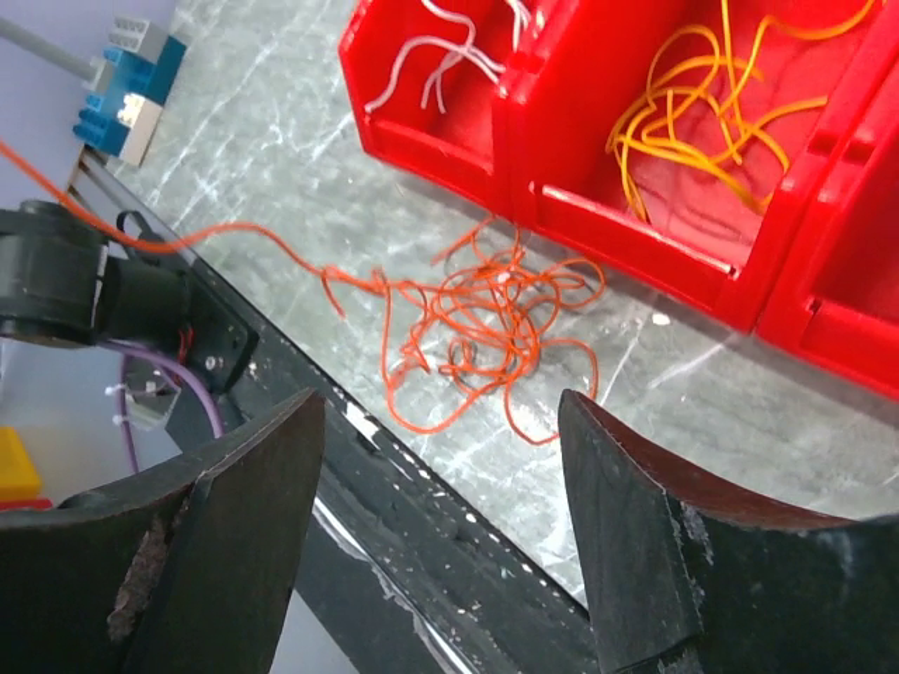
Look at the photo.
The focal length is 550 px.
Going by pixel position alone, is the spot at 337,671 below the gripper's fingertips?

yes

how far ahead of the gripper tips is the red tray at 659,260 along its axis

about 8.6 cm

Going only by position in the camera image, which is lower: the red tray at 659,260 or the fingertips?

the fingertips

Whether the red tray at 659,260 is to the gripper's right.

yes

